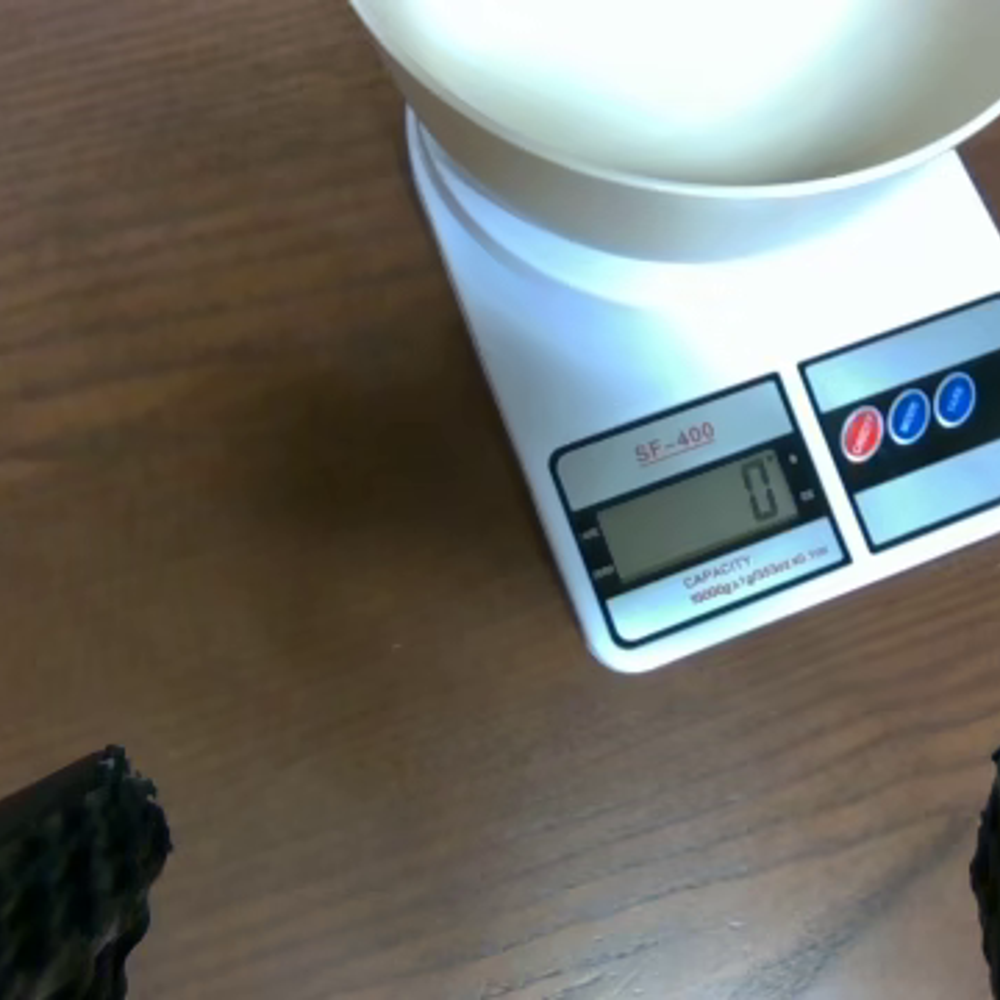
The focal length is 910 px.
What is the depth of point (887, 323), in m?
0.250
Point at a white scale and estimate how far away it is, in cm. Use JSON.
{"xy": [787, 412], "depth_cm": 24.5}
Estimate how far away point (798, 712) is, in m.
0.245
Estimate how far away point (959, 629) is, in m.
0.253
